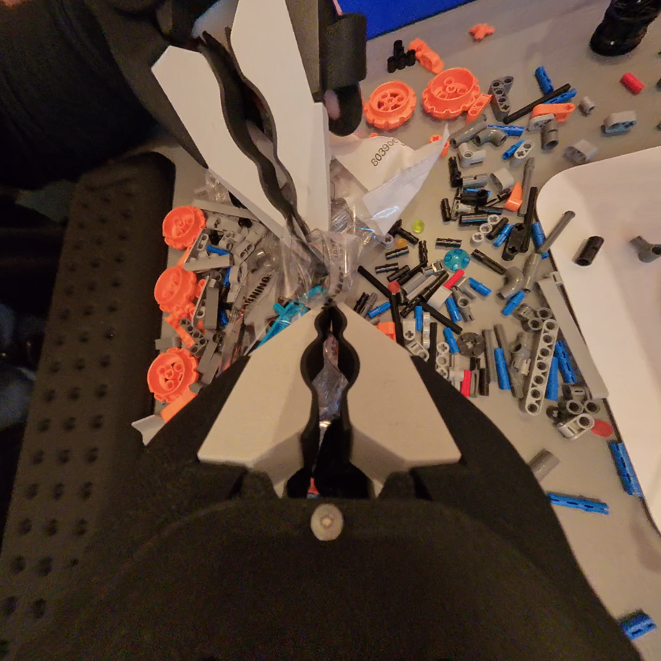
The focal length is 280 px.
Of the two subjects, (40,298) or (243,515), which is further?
(40,298)

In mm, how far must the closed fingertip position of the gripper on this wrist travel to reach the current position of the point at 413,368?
73

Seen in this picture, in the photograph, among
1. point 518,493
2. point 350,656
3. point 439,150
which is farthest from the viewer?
point 439,150

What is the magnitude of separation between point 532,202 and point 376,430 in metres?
0.196

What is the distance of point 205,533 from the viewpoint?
48 millimetres

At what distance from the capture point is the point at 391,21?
24.3cm

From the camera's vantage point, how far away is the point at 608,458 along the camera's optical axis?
0.143 m

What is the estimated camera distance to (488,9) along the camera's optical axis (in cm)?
23.2

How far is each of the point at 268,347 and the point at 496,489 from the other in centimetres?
7.5

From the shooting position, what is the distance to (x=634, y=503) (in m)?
0.136

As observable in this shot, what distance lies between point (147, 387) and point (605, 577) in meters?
0.287

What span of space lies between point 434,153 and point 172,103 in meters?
0.125

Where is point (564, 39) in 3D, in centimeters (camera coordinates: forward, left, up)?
(21.0, -17.7, 22.0)

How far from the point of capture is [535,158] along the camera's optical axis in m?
0.192

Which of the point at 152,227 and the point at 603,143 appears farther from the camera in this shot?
the point at 152,227

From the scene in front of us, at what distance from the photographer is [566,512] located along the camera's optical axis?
0.141m

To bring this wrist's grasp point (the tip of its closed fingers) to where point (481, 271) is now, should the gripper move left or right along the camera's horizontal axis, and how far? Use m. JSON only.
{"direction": "right", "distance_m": 0.098}

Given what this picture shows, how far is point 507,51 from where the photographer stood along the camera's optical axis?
0.716 feet

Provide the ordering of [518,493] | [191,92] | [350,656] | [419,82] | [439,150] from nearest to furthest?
[350,656], [518,493], [191,92], [439,150], [419,82]

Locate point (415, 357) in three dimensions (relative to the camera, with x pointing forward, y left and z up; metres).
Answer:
(0.094, -0.029, -0.009)

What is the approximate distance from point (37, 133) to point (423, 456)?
0.397 metres

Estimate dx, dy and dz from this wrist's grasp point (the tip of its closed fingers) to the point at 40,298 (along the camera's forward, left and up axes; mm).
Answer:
(91, 255, 13)

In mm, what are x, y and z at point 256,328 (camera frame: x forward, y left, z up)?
(204, 54, 2)

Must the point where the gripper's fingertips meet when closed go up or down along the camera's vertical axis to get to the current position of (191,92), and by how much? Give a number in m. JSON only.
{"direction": "up", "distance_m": 0.085}

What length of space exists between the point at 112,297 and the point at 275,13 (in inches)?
8.42

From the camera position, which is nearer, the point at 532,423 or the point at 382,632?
the point at 382,632

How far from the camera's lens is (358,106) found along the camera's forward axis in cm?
13.9
